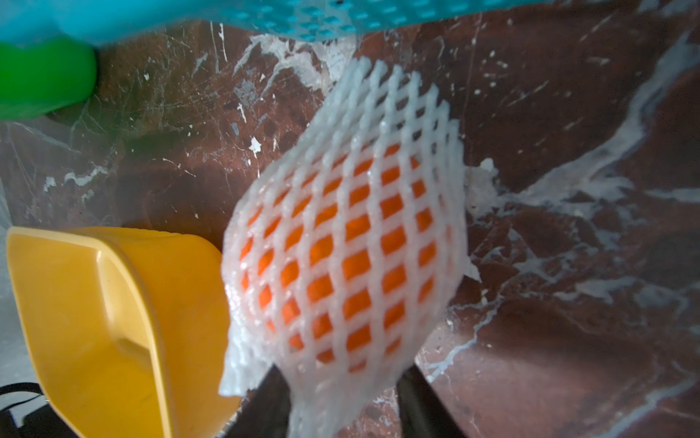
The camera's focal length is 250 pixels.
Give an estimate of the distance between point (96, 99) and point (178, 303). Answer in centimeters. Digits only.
24

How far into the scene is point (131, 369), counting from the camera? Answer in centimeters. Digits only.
25

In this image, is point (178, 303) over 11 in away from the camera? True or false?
false

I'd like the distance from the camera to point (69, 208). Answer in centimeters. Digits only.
31

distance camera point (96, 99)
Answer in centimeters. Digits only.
24

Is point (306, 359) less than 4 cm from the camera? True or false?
false

